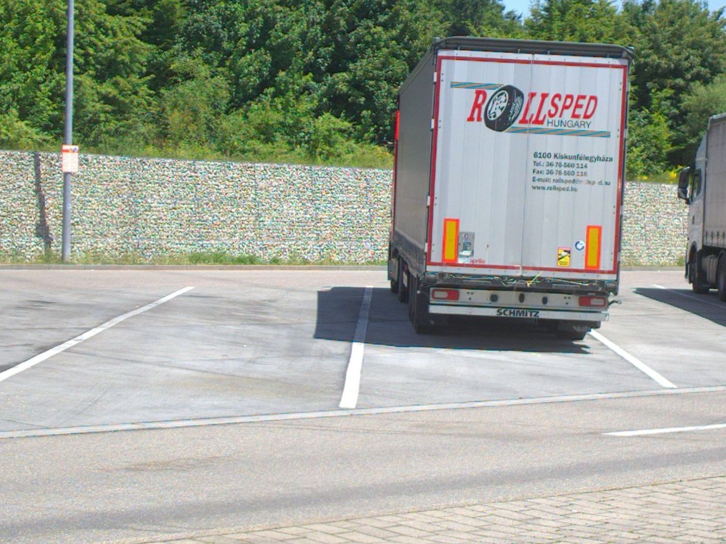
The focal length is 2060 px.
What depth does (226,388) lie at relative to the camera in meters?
20.3

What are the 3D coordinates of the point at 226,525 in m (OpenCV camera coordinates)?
(-0.71, 1.31, 10.71)

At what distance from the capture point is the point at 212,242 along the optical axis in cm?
5149

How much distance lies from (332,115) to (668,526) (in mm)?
49326

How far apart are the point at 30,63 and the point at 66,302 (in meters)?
18.9

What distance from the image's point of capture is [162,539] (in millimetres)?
10274

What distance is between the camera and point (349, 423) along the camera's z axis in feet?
57.7

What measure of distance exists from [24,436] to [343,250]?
126ft

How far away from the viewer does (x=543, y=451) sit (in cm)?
1506

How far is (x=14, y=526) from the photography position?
10624 millimetres

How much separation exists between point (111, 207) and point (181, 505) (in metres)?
38.4

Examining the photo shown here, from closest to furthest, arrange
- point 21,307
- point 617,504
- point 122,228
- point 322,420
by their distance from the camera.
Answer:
point 617,504
point 322,420
point 21,307
point 122,228

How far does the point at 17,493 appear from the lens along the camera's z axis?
40.4ft

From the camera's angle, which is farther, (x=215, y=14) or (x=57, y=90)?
(x=215, y=14)

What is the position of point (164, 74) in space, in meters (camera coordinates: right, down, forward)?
(-5.36, -5.34, 55.91)

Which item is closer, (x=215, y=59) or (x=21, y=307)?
(x=21, y=307)

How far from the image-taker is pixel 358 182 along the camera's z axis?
182ft

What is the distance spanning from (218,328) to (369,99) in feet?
105

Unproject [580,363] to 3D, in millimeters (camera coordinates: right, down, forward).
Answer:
(2699, 1126, 25533)

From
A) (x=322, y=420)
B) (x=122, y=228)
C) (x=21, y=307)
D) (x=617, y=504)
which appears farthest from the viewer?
(x=122, y=228)

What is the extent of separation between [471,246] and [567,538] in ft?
55.6

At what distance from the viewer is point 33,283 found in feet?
126

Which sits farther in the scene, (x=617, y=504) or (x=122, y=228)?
(x=122, y=228)
